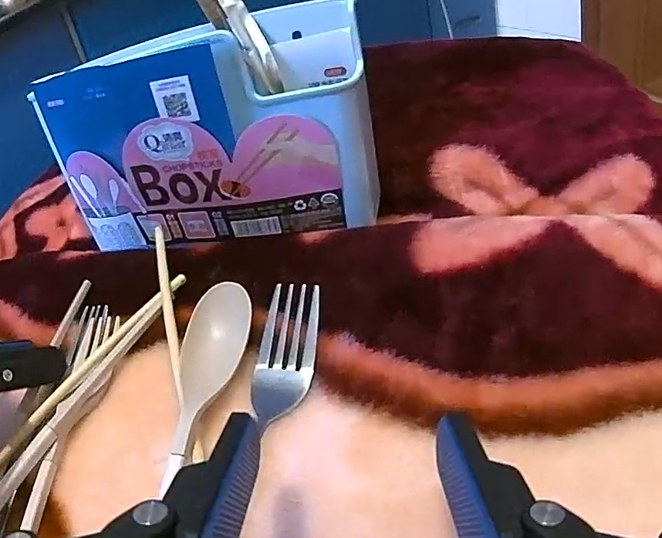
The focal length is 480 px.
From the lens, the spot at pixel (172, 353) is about 19cm away.
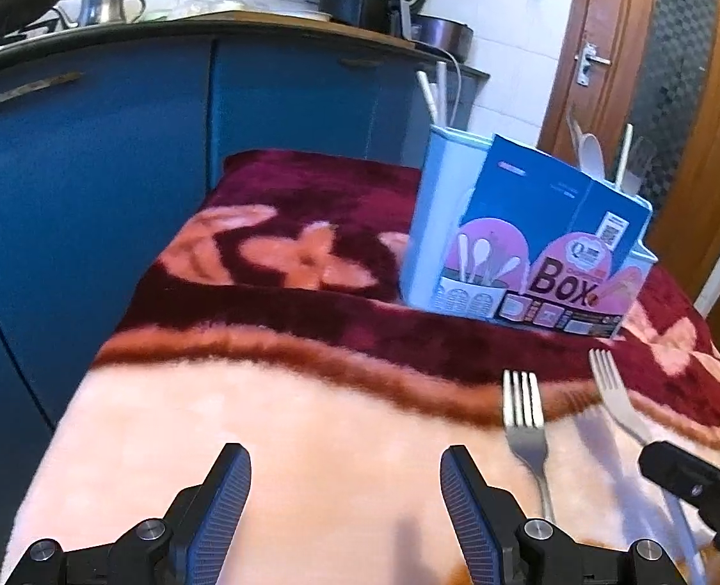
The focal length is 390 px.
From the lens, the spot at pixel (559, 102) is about 123cm away.
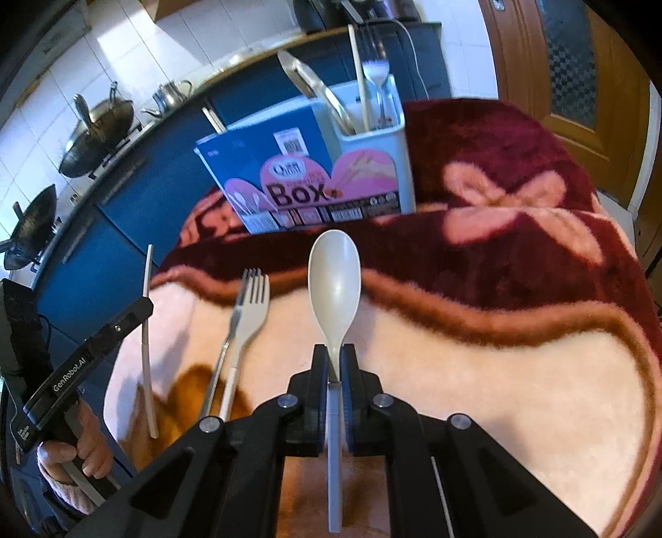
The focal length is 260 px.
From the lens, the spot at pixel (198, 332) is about 21cm away.
